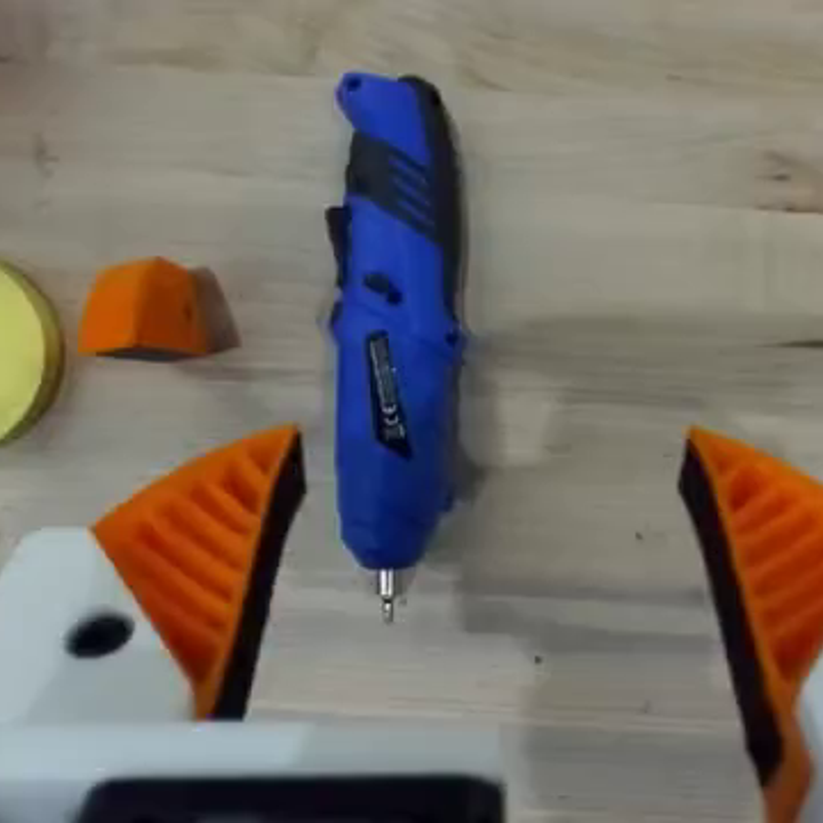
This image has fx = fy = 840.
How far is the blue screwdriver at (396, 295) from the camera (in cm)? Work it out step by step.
Real size ~ 20.1 cm
Endpoints: (392, 77), (402, 569)
Apparent size = sqrt((402 - 392)**2 + (569 - 77)**2) = 492 px
Depth = focal length * real size / apparent size = 840 * 20.1 / 492 = 34.3 cm
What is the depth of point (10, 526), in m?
0.375
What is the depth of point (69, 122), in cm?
37.2
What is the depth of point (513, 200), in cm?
37.6
